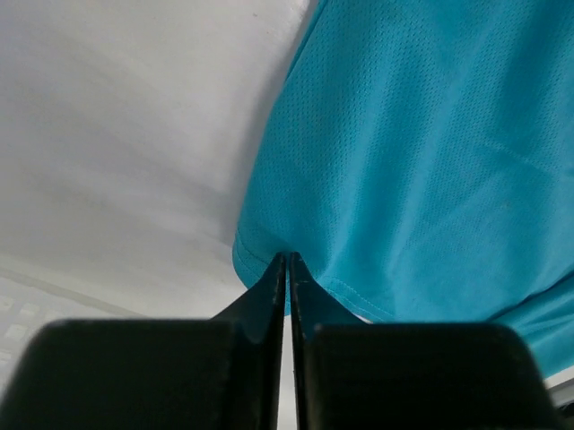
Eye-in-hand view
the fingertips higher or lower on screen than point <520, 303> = higher
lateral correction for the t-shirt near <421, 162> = right
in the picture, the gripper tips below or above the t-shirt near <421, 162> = below
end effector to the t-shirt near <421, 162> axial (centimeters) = 3
